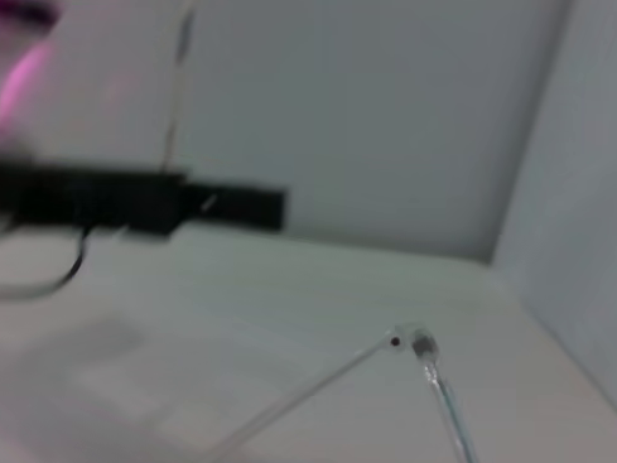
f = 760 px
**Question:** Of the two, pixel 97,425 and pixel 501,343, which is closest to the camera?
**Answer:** pixel 97,425

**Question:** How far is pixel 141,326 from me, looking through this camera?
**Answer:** 57.5 cm

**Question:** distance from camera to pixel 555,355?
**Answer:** 68.2 cm

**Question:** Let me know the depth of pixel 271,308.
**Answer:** 64.1 cm

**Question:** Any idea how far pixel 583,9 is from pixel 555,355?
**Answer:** 32.6 cm

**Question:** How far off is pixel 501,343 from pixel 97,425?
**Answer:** 36.6 cm

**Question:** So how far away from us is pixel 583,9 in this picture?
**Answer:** 72.2 cm

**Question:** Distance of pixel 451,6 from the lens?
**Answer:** 71.9 cm

